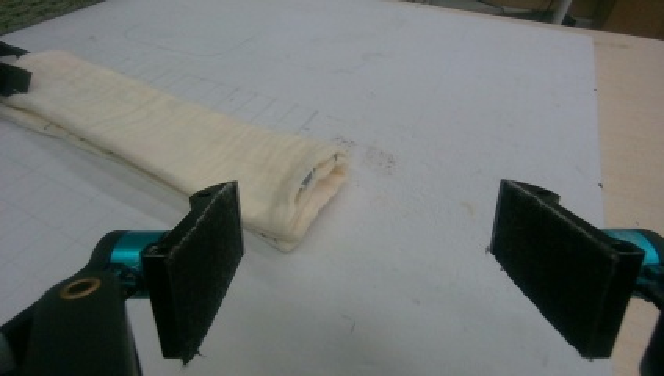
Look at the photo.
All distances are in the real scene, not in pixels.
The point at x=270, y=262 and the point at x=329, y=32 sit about 290 millimeters from each other.
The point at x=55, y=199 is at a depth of 205 millimeters.
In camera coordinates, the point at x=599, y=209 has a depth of 194 millimeters.
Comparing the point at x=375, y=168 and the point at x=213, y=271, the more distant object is the point at x=375, y=168.
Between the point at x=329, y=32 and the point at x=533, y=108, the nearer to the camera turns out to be the point at x=533, y=108.
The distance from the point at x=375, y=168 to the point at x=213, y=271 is 152 millimeters.
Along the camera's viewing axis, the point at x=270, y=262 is 173 millimeters out.
